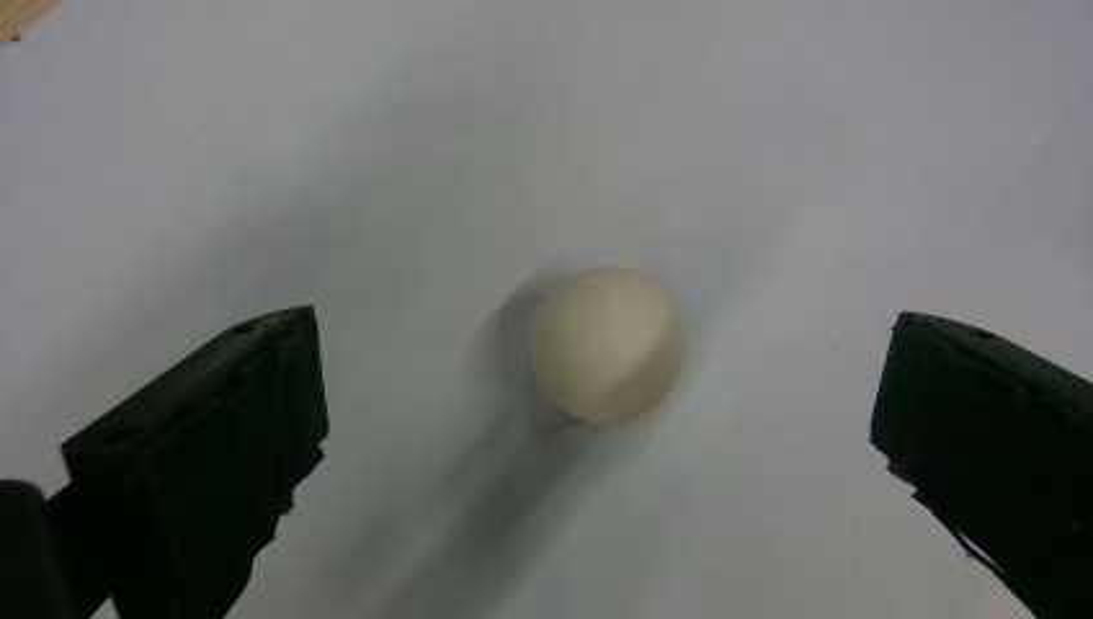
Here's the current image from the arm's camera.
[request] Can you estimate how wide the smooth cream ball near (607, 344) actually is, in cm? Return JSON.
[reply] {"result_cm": 3.8}
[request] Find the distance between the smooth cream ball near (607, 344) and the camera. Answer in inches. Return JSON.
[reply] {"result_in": 5.0}
